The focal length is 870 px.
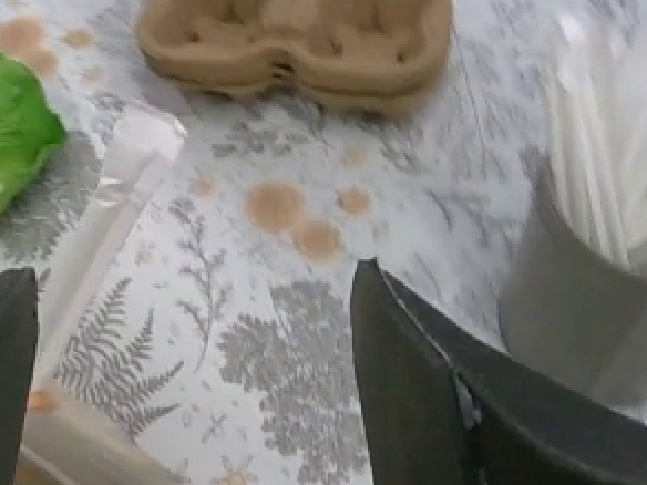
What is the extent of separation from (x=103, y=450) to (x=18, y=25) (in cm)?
53.6

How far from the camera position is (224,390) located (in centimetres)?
53.7

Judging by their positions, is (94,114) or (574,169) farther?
(94,114)

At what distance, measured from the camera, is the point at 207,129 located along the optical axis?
63.8 cm

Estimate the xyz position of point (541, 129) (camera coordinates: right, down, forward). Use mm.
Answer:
(150, -80, 627)

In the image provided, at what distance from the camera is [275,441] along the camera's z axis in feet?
1.709

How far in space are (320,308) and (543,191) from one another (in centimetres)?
18.2

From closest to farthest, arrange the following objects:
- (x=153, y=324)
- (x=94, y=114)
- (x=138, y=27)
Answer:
(x=153, y=324) → (x=138, y=27) → (x=94, y=114)

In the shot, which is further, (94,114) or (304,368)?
(94,114)

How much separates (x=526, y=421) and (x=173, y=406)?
467 mm

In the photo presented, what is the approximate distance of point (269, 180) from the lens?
614 millimetres

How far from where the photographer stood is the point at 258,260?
58.2cm

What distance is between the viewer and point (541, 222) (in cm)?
44.3

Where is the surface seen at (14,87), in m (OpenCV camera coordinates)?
(-0.208, -0.104, 0.559)

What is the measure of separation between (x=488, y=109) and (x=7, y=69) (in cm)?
33.8

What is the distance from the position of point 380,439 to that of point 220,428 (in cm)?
40.8

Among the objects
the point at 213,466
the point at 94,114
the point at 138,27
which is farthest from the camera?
the point at 94,114

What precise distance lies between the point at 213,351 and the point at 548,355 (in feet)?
0.644

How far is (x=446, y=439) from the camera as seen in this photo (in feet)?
0.318

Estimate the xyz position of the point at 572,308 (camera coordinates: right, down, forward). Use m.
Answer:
(0.120, 0.032, 0.450)

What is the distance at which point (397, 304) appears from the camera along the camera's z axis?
0.125 m

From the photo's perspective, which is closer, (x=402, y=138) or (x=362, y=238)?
(x=362, y=238)

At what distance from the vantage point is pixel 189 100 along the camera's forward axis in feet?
2.141
